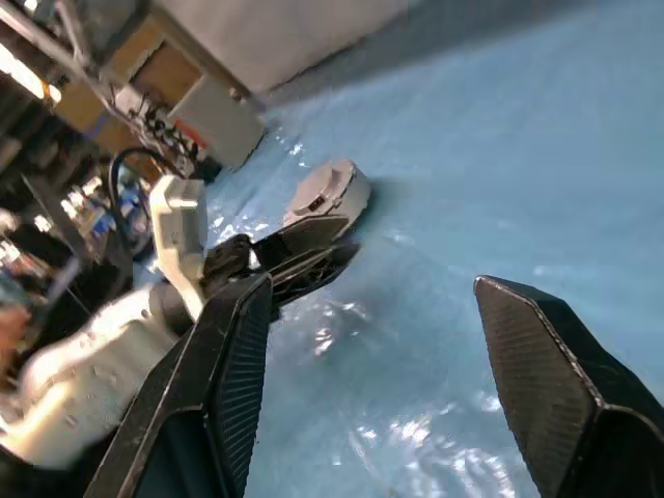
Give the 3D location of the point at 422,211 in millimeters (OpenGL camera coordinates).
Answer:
(72, 30, -316)

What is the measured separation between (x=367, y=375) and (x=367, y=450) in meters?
0.045

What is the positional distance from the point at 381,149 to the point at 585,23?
0.653 ft

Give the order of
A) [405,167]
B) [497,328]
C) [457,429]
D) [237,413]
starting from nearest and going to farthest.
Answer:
[237,413], [497,328], [457,429], [405,167]

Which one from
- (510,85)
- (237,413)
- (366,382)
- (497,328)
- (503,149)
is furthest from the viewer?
(510,85)

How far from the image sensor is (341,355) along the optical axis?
0.277 metres

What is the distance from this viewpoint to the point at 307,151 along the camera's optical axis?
602mm

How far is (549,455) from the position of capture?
70 mm

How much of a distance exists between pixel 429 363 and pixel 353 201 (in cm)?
16.8

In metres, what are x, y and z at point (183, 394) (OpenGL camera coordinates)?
(-0.022, -0.022, -0.061)

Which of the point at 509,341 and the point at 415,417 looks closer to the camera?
the point at 509,341

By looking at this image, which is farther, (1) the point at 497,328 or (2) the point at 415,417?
(2) the point at 415,417

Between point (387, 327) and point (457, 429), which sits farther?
point (387, 327)

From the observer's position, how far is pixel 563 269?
203 millimetres

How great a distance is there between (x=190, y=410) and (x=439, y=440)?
16.7 centimetres

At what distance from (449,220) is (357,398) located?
135mm

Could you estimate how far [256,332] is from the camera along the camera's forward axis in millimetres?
85

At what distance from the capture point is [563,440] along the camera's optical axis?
66mm

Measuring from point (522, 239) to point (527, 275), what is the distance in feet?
0.088

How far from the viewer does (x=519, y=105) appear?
31.1 cm

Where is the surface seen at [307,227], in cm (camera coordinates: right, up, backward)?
(-1.6, 1.6, -30.2)

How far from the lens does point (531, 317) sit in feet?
0.251

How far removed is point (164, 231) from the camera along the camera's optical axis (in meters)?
0.230
